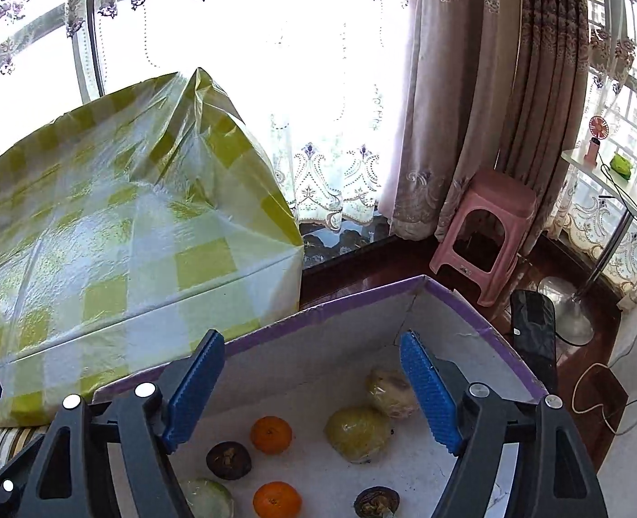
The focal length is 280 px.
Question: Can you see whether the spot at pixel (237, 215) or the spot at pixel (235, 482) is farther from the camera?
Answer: The spot at pixel (237, 215).

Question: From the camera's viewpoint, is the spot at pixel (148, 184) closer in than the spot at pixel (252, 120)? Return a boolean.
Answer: True

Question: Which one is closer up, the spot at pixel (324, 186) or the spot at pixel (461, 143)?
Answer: The spot at pixel (461, 143).

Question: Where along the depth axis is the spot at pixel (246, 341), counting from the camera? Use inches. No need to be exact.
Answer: ~7 in.

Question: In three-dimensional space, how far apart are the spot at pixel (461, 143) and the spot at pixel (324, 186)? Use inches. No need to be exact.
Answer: ~21 in.

